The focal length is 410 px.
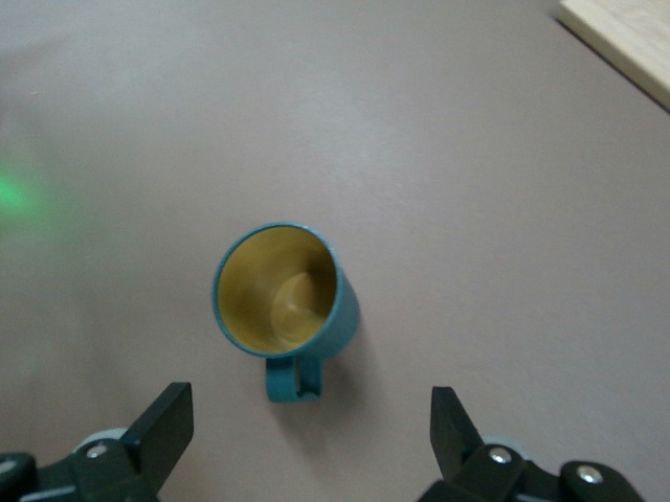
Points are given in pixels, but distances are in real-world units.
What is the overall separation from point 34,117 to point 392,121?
415mm

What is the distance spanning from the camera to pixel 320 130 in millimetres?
386

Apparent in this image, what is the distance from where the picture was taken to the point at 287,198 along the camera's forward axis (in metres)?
0.369

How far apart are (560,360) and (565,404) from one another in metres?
0.029

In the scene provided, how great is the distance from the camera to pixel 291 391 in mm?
235

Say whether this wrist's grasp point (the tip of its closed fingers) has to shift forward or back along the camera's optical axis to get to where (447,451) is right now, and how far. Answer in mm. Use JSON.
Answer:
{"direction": "back", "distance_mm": 38}

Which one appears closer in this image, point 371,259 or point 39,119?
point 371,259

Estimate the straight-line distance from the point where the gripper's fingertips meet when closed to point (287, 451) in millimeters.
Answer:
162

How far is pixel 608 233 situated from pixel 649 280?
4.3 cm

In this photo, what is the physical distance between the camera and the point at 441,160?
0.353 metres

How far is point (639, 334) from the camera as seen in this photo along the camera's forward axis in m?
0.282

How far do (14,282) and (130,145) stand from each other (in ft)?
0.579

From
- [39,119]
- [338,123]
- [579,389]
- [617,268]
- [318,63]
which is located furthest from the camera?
[39,119]

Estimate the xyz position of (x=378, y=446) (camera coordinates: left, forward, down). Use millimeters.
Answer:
(-29, 290, 137)

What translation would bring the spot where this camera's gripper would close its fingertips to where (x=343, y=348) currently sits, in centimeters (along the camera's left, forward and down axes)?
(-1.5, 15.2, 1.1)

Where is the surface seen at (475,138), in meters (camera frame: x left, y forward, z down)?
(-0.120, 0.353, -0.102)

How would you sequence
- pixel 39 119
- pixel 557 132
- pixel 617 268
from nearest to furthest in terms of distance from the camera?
pixel 617 268
pixel 557 132
pixel 39 119

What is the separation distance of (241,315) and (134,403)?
0.144 metres

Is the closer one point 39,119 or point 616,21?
point 616,21

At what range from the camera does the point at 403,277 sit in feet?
1.069

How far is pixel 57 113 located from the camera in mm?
461

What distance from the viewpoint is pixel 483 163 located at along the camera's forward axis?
344 millimetres

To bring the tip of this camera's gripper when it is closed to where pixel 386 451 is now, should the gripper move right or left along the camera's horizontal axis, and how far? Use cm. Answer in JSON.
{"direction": "right", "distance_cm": 4.5}

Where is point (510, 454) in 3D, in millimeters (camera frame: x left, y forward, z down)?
(-45, 105, 52)

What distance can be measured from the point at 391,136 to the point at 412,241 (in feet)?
0.340

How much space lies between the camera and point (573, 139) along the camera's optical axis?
336 mm

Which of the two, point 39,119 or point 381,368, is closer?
point 381,368
